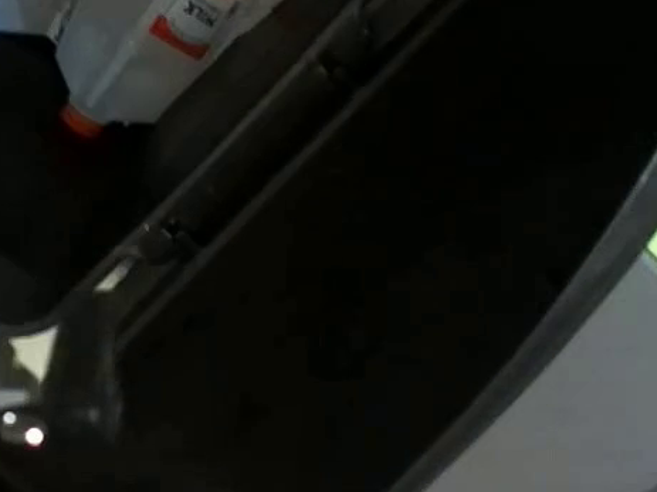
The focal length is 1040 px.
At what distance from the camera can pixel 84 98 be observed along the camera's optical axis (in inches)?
34.03

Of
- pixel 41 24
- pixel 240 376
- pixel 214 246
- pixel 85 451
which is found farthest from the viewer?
pixel 41 24

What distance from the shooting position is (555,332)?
0.291 metres

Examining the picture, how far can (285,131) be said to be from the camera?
1.864 ft

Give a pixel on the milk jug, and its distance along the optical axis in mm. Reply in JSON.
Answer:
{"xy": [170, 0], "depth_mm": 819}

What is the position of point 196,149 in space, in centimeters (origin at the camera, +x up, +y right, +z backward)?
(5.6, -7.8, -60.1)

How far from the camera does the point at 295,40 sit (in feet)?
1.969

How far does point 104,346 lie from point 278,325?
345 millimetres

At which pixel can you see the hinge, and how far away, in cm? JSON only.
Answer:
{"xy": [257, 143], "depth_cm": 56.9}

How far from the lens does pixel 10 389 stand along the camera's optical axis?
0.671m

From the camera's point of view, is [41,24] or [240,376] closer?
[240,376]

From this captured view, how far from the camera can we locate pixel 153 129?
89.5cm

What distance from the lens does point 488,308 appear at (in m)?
0.335

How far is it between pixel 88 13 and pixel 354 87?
38.1cm

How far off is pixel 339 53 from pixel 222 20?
1.082 feet

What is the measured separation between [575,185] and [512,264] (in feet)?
0.103

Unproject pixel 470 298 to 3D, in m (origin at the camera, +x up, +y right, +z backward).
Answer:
(-0.018, 0.046, -0.357)

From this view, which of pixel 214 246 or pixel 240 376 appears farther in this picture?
pixel 214 246

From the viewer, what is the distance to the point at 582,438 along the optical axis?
571 millimetres
